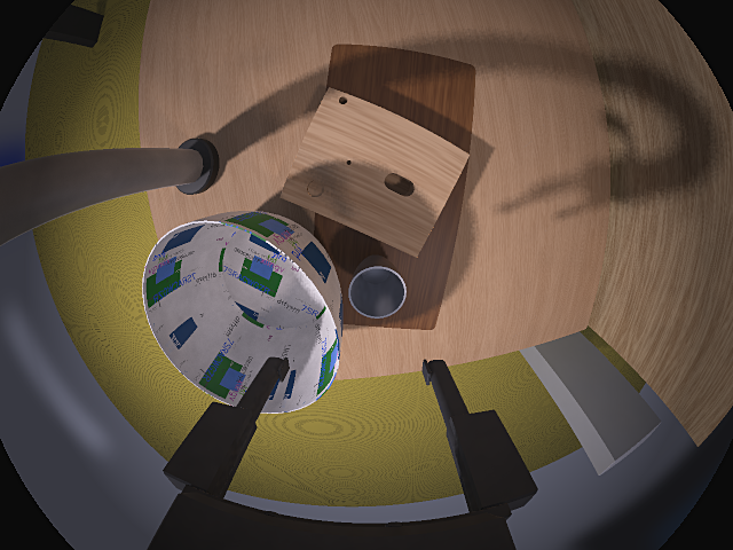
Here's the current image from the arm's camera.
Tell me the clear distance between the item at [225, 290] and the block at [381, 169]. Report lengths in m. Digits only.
0.020
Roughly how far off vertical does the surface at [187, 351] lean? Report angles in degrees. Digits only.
2
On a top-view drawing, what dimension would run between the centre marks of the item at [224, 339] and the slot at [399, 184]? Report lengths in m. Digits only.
0.231
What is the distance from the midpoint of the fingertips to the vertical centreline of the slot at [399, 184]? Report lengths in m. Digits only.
0.117
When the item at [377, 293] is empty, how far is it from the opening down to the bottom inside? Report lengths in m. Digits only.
0.076
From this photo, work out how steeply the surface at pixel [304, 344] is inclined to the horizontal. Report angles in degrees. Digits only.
74
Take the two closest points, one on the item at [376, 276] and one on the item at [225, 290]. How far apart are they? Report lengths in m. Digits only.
0.008
